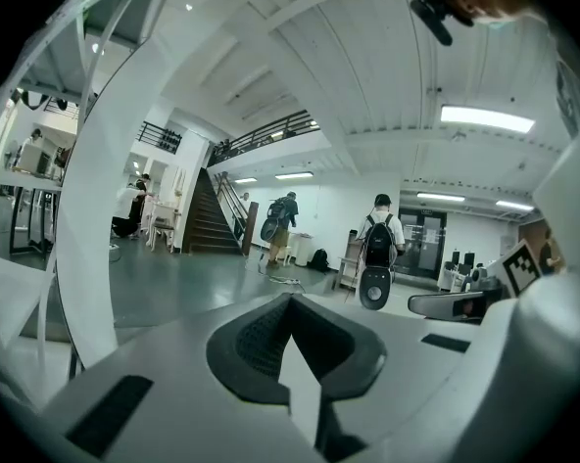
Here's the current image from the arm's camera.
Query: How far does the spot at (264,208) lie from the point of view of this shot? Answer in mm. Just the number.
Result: 4871
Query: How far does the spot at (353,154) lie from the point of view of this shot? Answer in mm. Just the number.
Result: 2564
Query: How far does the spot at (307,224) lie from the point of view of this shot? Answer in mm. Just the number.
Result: 3874
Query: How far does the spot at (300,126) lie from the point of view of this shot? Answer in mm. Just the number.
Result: 3227
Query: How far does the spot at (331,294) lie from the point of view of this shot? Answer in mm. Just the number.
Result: 2713
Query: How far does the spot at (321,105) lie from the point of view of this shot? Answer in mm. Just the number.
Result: 1521
